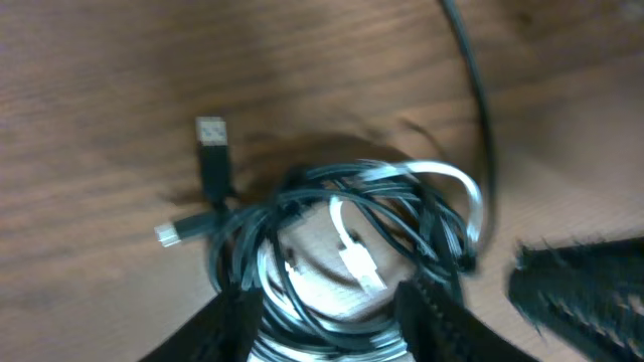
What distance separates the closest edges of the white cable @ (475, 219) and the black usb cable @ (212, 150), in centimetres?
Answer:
about 6 cm
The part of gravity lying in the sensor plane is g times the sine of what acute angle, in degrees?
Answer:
about 11°
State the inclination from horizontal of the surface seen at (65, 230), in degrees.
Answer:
about 0°
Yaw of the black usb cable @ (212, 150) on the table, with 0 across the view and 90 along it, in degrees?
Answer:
about 70°
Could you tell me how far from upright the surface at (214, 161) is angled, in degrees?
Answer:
about 84°
